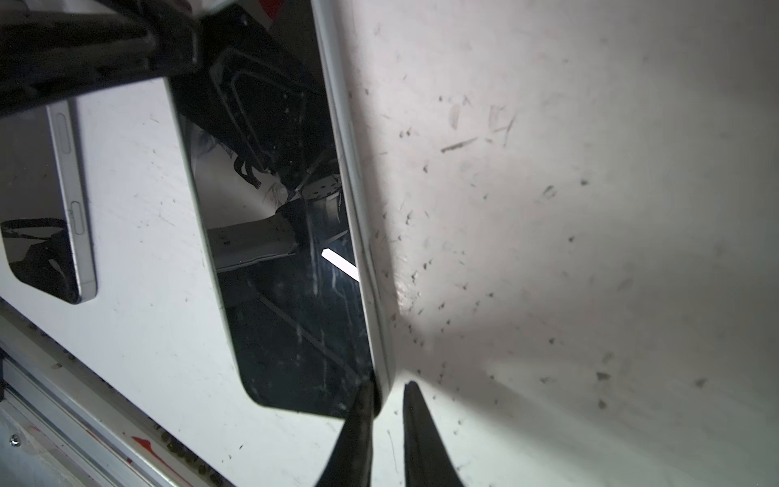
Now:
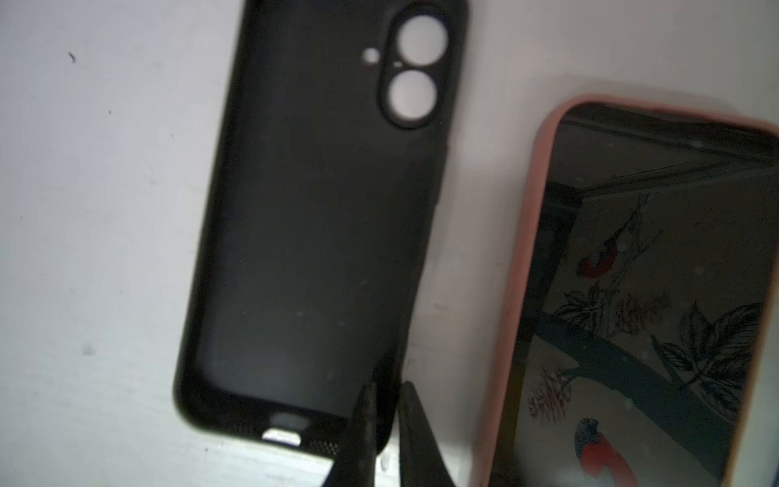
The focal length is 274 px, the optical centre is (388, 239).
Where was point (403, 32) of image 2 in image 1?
out of view
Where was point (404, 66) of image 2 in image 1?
out of view
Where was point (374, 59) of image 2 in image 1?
out of view
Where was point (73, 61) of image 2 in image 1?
out of view
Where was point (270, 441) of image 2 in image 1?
out of view
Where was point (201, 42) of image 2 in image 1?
out of view
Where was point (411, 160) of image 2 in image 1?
out of view
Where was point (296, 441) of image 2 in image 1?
out of view
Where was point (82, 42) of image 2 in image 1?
out of view
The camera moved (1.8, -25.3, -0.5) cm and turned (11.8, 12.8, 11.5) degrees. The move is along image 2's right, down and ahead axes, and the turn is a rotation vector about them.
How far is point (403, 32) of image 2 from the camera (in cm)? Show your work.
Match in image 1: out of view, so can't triangulate
Estimated depth ≈ 9.3 cm
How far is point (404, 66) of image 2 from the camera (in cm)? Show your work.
Match in image 1: out of view, so can't triangulate
Estimated depth ≈ 9.4 cm
